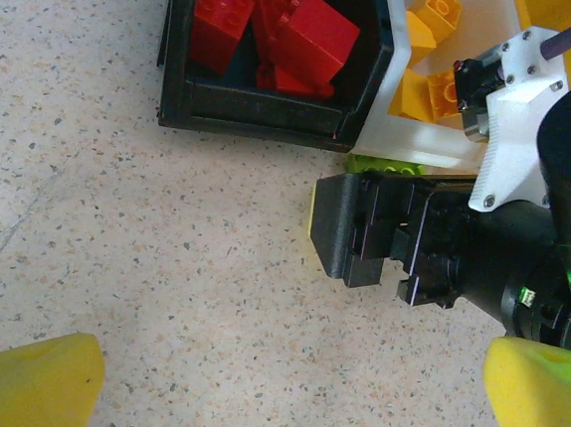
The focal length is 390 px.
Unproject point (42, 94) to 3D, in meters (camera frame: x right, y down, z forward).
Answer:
(-0.132, -0.065, 0.209)

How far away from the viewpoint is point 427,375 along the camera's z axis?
262 millimetres

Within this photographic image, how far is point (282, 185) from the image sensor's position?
255 mm

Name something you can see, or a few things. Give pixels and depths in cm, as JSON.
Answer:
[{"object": "table", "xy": [147, 274], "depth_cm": 20.7}, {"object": "black bin", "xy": [257, 115], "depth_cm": 21.9}]

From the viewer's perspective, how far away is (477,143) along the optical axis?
0.919 ft

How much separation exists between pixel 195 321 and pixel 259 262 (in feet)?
0.164

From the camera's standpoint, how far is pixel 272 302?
0.760ft

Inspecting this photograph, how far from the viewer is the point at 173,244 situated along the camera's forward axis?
0.217 metres

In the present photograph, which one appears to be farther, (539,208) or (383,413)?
(383,413)

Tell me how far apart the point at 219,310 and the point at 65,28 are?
0.612 ft

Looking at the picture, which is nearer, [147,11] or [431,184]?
[431,184]

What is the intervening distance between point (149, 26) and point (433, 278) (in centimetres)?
22.6

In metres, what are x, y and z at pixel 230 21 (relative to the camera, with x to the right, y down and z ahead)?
(-0.031, -0.110, 0.220)

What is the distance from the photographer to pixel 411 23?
296 mm

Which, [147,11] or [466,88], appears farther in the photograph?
[147,11]

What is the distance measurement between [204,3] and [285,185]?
11.6cm

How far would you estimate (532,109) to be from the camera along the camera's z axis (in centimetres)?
16.9

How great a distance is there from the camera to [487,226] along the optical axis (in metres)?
0.174
